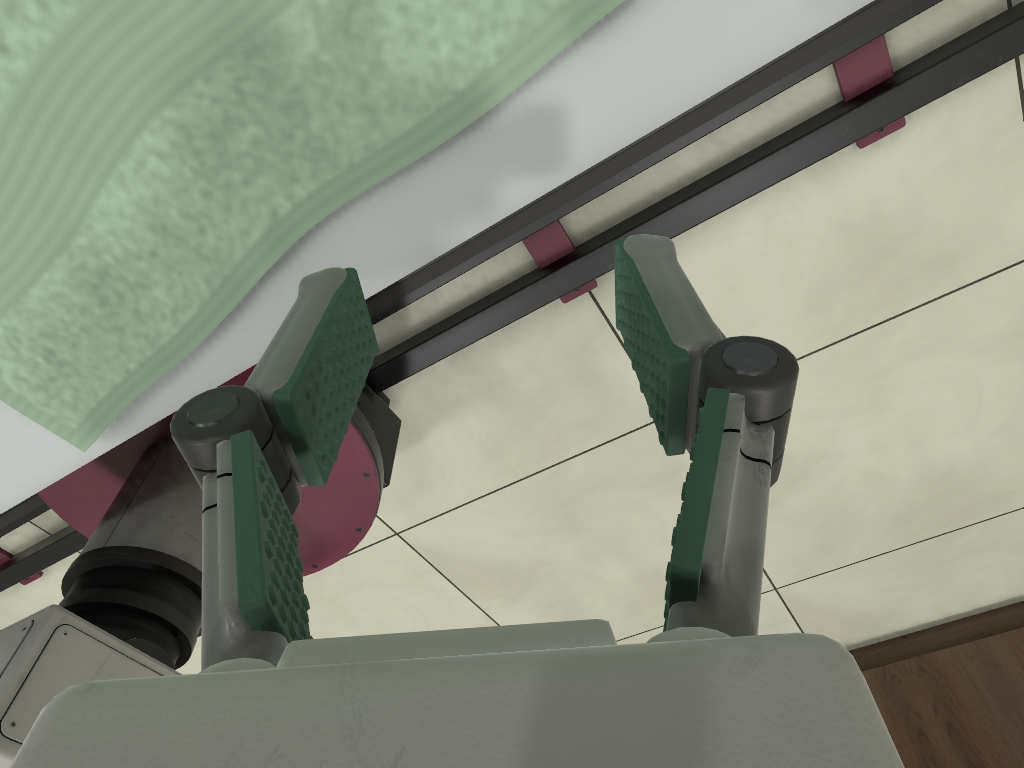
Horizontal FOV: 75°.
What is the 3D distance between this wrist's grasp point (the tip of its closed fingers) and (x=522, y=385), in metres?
0.969

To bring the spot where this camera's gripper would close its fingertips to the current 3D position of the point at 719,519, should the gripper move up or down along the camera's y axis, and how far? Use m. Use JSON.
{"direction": "down", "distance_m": 0.034}

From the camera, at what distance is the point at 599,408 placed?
115.8cm

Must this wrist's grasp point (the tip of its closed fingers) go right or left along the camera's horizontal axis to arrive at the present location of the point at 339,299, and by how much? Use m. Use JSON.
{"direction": "left", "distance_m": 0.033}

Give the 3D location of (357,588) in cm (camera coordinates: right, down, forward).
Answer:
(-34.3, 45.4, 147.3)

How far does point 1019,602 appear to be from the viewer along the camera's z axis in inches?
59.74

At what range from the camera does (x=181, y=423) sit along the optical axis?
0.380ft

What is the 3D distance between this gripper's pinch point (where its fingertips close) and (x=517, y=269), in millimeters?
848

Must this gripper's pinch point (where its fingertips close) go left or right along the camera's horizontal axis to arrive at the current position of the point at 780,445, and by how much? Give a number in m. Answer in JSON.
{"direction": "right", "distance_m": 0.052}

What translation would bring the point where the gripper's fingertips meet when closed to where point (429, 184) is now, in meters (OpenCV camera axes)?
(-0.028, -0.065, 0.113)

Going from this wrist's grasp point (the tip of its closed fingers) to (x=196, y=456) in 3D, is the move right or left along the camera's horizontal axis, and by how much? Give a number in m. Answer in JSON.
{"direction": "left", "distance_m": 0.049}

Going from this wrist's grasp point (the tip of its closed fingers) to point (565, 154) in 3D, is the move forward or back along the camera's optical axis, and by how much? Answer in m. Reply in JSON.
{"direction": "forward", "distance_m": 0.110}

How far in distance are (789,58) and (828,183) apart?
0.196 metres

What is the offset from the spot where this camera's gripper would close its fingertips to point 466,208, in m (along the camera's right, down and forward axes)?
(-0.014, -0.058, 0.123)

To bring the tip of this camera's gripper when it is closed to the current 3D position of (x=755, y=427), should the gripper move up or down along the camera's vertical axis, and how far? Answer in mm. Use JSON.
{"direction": "down", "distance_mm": 23}

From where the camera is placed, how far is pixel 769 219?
0.945m

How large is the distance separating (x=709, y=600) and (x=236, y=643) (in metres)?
0.062

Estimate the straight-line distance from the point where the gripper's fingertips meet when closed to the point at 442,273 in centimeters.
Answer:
82.4

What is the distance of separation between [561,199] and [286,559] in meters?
0.842

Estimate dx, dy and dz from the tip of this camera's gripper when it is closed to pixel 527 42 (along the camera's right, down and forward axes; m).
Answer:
(0.011, -0.104, 0.076)
